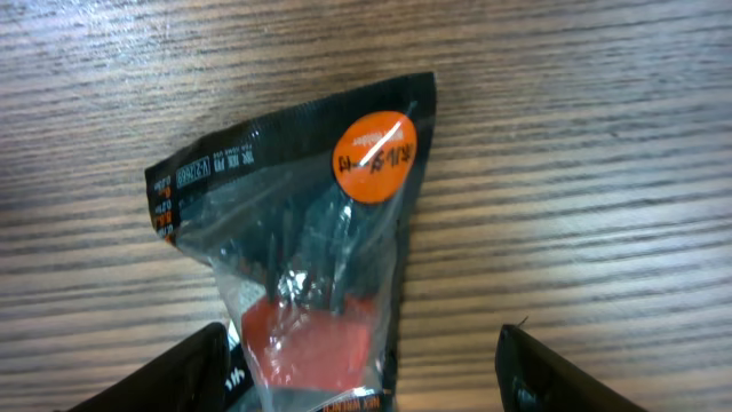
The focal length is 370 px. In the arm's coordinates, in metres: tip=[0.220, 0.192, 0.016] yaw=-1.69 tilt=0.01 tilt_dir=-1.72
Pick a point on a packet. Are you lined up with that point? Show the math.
Packet: pixel (283, 198)
Spot straight below the gripper: (361, 332)
Error right in the picture: about -0.018 m
Error up in the picture: about 0.038 m
Picture right, in the arm's axes = (cos(yaw), sin(yaw)) = (cos(-1.69), sin(-1.69)) = (-0.119, -0.993)
Picture up, in the arm's axes = (-sin(yaw), cos(yaw)) = (0.993, -0.119)
Move = error right * picture right + error up * picture up = -0.018 * (-0.119, -0.993) + 0.038 * (0.993, -0.119) = (0.040, 0.013) m
Goal = tip + move = (0.220, 0.192) + (0.040, 0.013) = (0.260, 0.205) m
Distance to move = sqrt(0.040^2 + 0.013^2) = 0.042 m
Lined up (within 0.02 m)? 0.042 >= 0.02, so no
